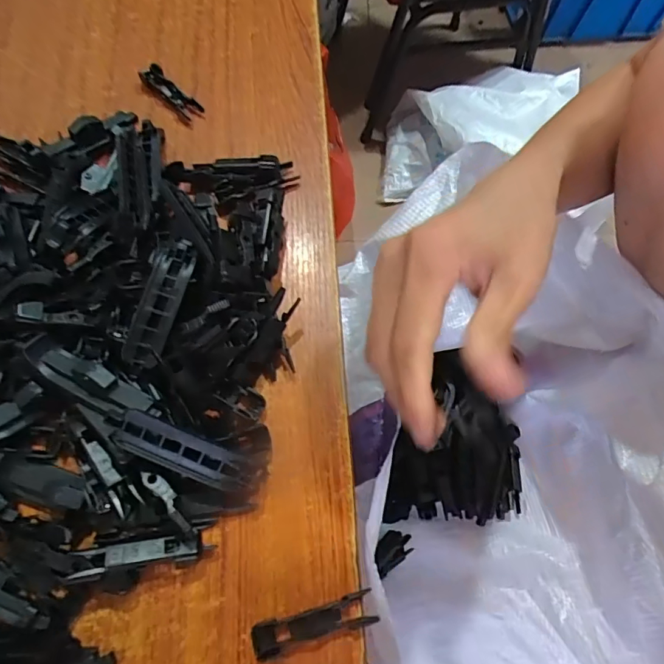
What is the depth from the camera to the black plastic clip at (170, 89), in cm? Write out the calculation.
Opposite edges: (148, 67), (200, 116)
True span parallel to the image plane: about 5.0 cm
Apparent span = sqrt((200 - 148)^2 + (116 - 67)^2) = 71 px
Focal length: about 460 px
Distance = focal length * true span / apparent span = 460 * 5.0 / 71 = 32.4 cm
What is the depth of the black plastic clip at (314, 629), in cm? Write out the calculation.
Opposite edges: (254, 655), (377, 615)
True span parallel to the image plane: about 5.8 cm
Apparent span = sqrt((377 - 254)^2 + (655 - 615)^2) = 129 px
Distance = focal length * true span / apparent span = 460 * 5.8 / 129 = 20.7 cm
